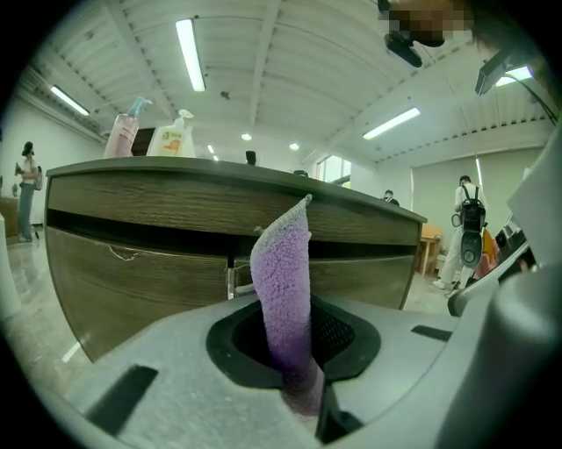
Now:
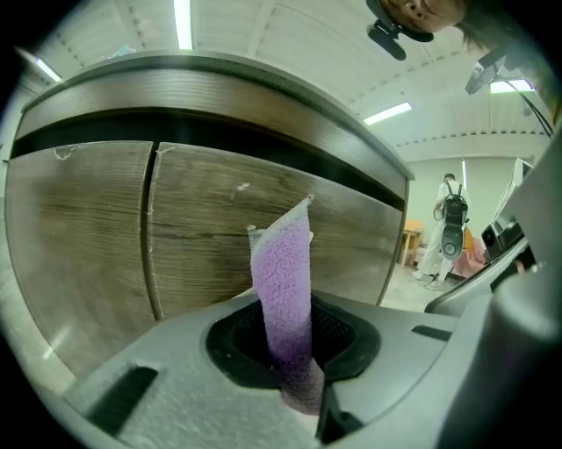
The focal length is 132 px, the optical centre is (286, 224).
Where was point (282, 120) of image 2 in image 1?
[322, 230]
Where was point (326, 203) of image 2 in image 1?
[351, 277]
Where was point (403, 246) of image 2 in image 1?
[423, 254]
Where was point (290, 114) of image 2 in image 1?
[327, 222]
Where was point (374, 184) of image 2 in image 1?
[389, 246]
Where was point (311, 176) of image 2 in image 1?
[341, 263]
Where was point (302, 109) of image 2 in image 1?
[336, 213]
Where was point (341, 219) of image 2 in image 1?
[361, 283]
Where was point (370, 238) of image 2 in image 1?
[383, 287]
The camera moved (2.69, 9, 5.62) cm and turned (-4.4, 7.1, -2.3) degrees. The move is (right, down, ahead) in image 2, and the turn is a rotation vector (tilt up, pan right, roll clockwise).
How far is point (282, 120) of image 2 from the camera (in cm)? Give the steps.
Match in image 1: (322, 230)
Lens distortion: too large to triangulate
Estimated depth: about 10.2 cm
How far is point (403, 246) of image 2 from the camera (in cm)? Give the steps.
Match in image 1: (423, 254)
Lens distortion: too large to triangulate
Estimated depth: about 223.4 cm
